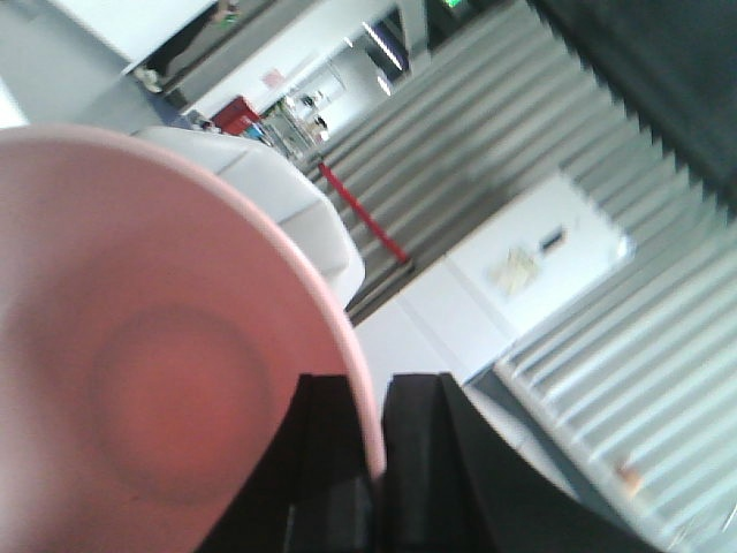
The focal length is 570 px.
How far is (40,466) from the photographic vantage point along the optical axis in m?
0.147

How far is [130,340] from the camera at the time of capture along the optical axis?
0.155 m

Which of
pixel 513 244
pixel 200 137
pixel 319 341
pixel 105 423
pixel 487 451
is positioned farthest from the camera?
pixel 513 244

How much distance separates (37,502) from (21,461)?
0.011m

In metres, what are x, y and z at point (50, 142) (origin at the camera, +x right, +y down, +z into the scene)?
(-0.062, -0.024, 0.112)

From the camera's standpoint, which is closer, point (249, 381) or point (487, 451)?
point (487, 451)

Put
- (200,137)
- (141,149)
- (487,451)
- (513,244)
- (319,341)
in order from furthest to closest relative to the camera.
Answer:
(513,244) → (200,137) → (319,341) → (141,149) → (487,451)

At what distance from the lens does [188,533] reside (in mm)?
146

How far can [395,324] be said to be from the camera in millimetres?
3142

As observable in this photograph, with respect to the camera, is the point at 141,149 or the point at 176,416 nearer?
the point at 141,149

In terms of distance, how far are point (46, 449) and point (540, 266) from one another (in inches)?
119.48

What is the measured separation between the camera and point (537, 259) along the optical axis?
301.4cm

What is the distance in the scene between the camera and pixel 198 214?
0.131 m

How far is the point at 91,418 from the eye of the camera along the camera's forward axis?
0.155m

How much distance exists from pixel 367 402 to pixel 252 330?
0.063 m

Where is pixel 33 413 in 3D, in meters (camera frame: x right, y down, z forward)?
(-0.086, 0.039, 0.149)

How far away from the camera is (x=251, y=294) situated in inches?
5.67

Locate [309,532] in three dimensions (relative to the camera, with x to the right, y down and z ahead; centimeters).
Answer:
(-0.7, 3.3, 7.0)

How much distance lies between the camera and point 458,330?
305.6 centimetres

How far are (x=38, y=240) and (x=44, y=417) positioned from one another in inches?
1.94

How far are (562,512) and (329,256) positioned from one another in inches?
39.88

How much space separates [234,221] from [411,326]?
3.022 meters
